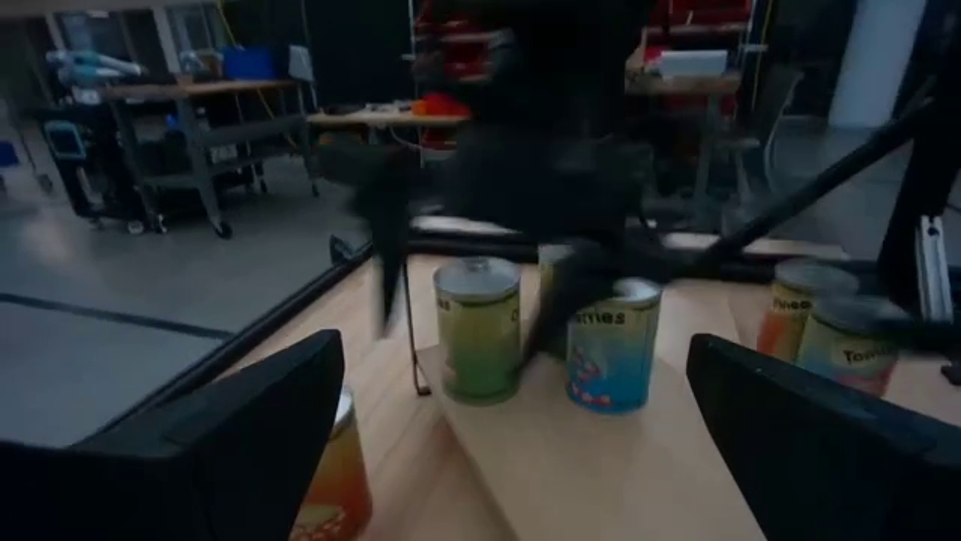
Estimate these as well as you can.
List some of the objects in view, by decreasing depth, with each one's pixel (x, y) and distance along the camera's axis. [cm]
wooden workbench: [210, 152], 379.6 cm
blue bin: [256, 62], 374.2 cm
wooden board: [189, 89], 328.1 cm
wooden workbench: [729, 83], 237.6 cm
orange tin can: [795, 289], 44.6 cm
wooden workbench: [424, 484], 37.5 cm
green tin can: [478, 299], 34.7 cm
wooden board: [556, 468], 32.7 cm
orange tin can: [337, 504], 31.3 cm

